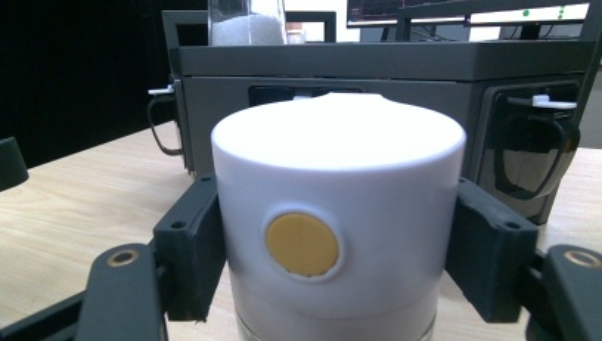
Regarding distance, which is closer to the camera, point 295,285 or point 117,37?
point 295,285

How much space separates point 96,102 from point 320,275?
161.8 centimetres

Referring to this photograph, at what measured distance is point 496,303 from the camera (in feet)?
0.242

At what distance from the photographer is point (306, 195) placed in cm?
6.2

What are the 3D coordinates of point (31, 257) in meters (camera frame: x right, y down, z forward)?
(-0.228, 0.074, 0.269)

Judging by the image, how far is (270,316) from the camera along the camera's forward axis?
0.078 m

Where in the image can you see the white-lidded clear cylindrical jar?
(338,238)

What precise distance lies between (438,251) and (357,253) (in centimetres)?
2.5

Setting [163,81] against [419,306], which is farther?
[163,81]

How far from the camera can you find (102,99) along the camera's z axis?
4.606ft

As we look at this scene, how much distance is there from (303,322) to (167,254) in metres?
0.035

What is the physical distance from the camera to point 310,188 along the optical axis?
0.061 m

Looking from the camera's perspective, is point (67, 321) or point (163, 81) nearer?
point (67, 321)

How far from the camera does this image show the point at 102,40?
1.372m

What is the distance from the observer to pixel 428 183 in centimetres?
6.5

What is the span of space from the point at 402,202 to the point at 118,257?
0.060 metres

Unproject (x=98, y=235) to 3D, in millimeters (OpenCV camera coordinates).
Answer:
(-190, 61, 298)

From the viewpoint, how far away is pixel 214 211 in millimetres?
84
